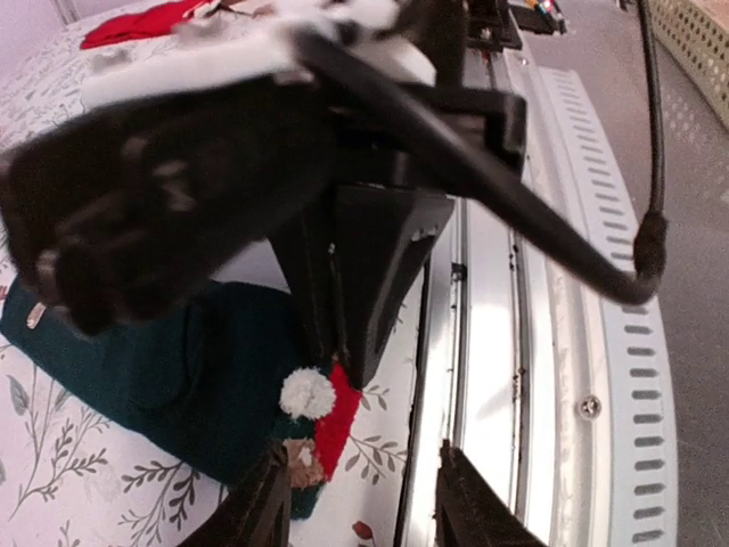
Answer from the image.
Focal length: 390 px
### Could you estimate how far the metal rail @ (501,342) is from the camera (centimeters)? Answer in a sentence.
The distance between the lens and the metal rail @ (501,342) is 16.4 centimetres.

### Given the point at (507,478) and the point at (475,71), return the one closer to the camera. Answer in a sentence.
Between the point at (507,478) and the point at (475,71), the one closer to the camera is the point at (507,478).

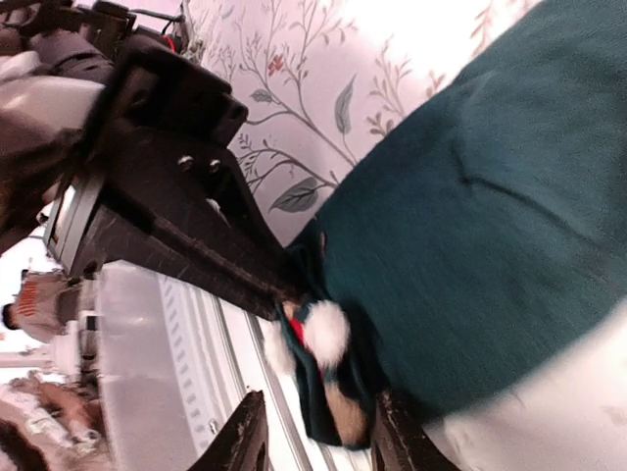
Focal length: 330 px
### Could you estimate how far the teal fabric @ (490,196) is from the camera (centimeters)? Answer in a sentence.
The distance between the lens and the teal fabric @ (490,196) is 8.0 centimetres.

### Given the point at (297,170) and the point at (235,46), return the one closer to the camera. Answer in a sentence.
Between the point at (297,170) and the point at (235,46), the one closer to the camera is the point at (297,170).

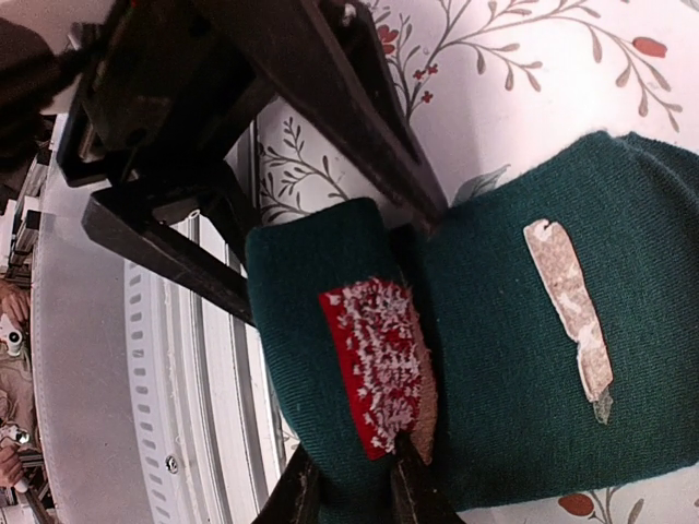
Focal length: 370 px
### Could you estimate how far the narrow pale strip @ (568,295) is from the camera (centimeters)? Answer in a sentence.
The distance between the lens and the narrow pale strip @ (568,295) is 7.8 centimetres.

